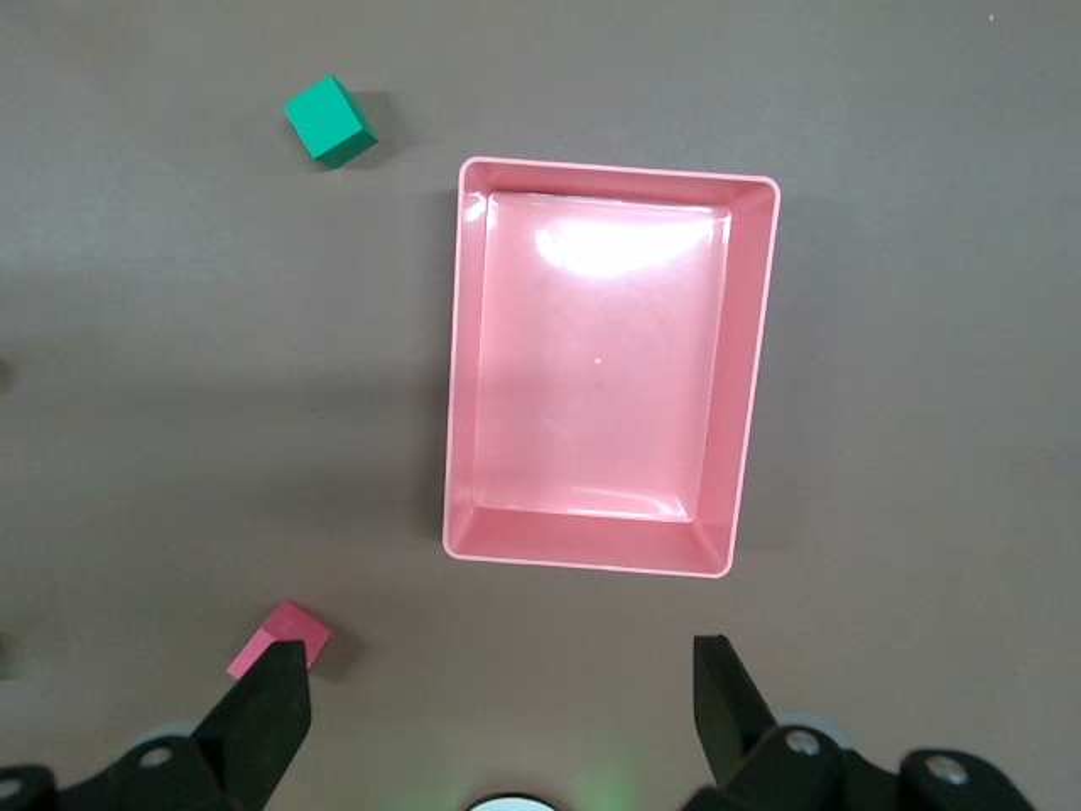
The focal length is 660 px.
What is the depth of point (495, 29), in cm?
56.0
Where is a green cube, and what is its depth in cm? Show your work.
Location: (331, 125)
Edges: (303, 140), (357, 106)
Size in the image = √((357 - 303)² + (140 - 106)²) = 64 px
Physical size ≈ 5.3 cm
Distance = focal length · physical size / size in the image = 660 · 5.3 / 64 = 54.7 cm
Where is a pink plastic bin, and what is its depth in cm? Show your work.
Location: (610, 294)
Edges: (592, 566), (621, 167)
Size in the image = √((621 - 592)² + (566 - 167)²) = 400 px
Physical size ≈ 32.7 cm
Distance = focal length · physical size / size in the image = 660 · 32.7 / 400 = 54.0 cm
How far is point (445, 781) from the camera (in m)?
0.71
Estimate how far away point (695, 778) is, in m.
0.70
